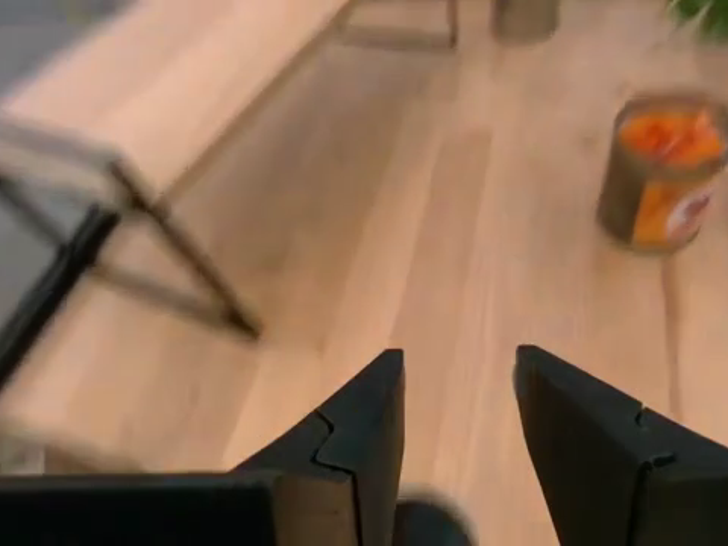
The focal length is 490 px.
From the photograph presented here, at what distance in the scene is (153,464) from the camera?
1.138ft

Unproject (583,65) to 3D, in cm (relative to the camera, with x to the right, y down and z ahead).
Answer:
(23.1, -21.8, 49.7)

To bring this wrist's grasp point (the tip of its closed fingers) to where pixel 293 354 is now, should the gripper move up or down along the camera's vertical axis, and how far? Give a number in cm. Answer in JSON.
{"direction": "down", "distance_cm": 4.0}

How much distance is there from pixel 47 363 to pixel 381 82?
0.419 m

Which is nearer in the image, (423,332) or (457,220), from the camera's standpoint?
(423,332)

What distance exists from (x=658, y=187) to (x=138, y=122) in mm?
343

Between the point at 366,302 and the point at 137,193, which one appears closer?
the point at 137,193

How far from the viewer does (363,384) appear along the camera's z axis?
85 mm

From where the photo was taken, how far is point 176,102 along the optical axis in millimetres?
330

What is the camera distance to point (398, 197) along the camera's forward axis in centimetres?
44.4

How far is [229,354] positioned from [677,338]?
0.323 meters

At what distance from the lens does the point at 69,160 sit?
0.284 m

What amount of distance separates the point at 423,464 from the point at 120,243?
356mm

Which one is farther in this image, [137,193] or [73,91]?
[73,91]

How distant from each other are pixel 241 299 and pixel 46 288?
184 millimetres

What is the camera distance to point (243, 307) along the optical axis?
16.08 inches

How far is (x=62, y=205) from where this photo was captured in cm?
49.8

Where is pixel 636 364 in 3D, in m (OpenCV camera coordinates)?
(0.181, 0.061, 0.308)

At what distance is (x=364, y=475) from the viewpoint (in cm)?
6.3

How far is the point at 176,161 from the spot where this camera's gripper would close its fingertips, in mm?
238

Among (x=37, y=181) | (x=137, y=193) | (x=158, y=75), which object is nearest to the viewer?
(x=137, y=193)

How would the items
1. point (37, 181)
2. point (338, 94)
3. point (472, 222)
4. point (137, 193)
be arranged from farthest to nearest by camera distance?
point (338, 94) > point (472, 222) > point (37, 181) > point (137, 193)

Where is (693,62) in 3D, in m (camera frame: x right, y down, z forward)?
(0.332, -0.212, 0.464)

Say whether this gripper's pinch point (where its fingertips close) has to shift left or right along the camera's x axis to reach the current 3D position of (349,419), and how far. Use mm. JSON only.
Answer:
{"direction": "left", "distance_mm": 23}

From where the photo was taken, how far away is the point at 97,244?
0.491m

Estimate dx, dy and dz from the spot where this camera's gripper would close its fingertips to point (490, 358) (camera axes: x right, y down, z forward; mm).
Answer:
(68, 39, 227)

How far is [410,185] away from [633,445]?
404mm
